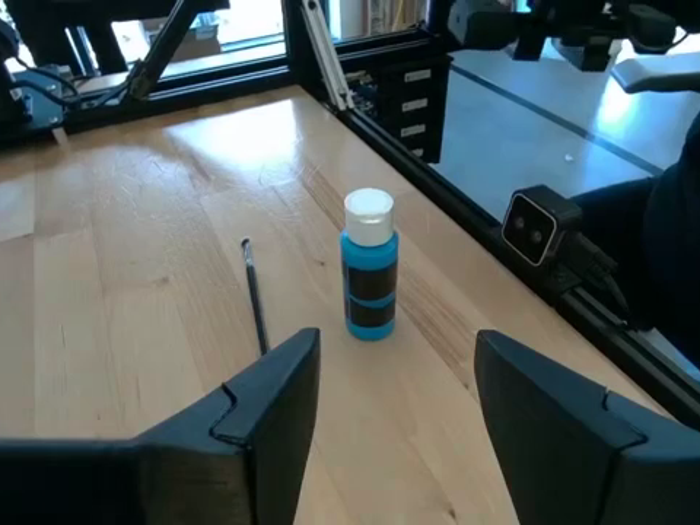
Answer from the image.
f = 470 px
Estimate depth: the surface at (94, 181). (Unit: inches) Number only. 18.5
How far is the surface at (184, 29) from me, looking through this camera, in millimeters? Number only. 549
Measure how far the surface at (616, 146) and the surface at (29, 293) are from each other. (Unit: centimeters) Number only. 233.0
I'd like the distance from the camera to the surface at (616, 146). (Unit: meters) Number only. 2.106
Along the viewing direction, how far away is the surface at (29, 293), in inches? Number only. 14.0
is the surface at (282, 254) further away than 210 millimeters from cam Yes
